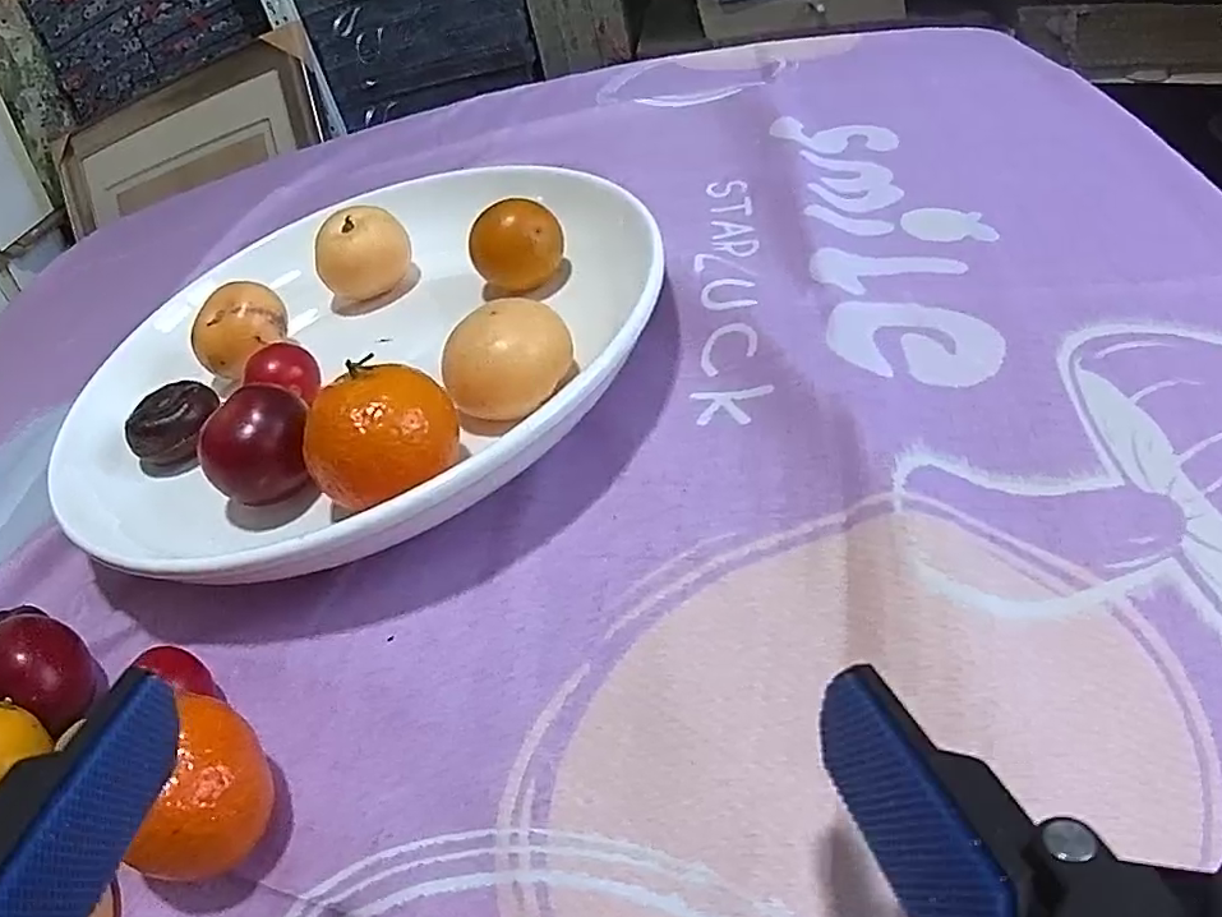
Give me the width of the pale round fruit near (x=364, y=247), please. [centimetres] 4.4
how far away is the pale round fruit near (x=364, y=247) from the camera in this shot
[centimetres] 33.8
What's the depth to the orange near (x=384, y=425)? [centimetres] 21.9
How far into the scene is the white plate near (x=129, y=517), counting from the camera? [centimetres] 27.4
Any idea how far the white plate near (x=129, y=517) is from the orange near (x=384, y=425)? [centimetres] 12.5
